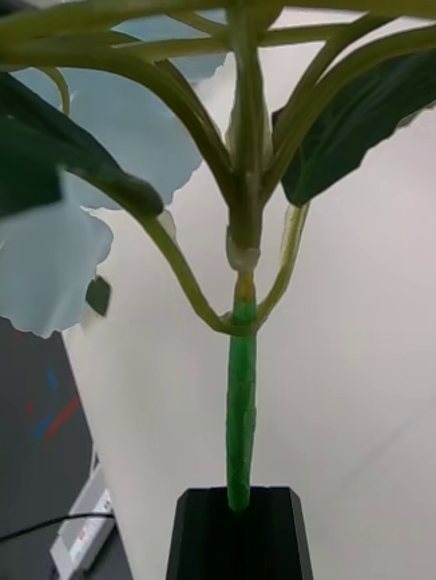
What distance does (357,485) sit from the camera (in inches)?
13.97

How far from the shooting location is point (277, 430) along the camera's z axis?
0.410 metres

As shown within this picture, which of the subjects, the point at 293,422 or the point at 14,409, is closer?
the point at 293,422

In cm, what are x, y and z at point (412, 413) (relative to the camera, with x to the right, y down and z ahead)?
(12.6, 7.9, 34.4)

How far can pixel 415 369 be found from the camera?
13.83 inches

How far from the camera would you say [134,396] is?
1.758ft

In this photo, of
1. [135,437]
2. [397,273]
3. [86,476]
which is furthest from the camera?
[86,476]

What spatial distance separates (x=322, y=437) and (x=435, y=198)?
192 millimetres

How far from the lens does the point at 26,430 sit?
6.746 feet

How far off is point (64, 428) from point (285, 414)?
5.377 feet

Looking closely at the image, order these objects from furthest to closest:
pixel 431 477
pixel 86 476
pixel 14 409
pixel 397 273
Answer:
pixel 14 409, pixel 86 476, pixel 397 273, pixel 431 477

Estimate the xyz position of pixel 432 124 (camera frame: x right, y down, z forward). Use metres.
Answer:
(0.169, -0.130, 0.399)

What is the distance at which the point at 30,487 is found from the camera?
75.17 inches

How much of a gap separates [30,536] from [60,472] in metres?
0.228

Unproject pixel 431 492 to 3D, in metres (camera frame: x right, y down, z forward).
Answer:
(0.128, 0.121, 0.323)

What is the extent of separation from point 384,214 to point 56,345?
1.893 m

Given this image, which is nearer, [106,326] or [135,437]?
[135,437]

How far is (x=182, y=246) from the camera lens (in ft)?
1.848

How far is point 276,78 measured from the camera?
1.799ft

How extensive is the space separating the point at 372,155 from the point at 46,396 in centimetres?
186.8

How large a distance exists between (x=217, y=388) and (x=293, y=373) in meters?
0.079

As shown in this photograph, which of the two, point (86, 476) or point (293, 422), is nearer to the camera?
point (293, 422)

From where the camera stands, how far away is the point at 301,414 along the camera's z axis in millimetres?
400
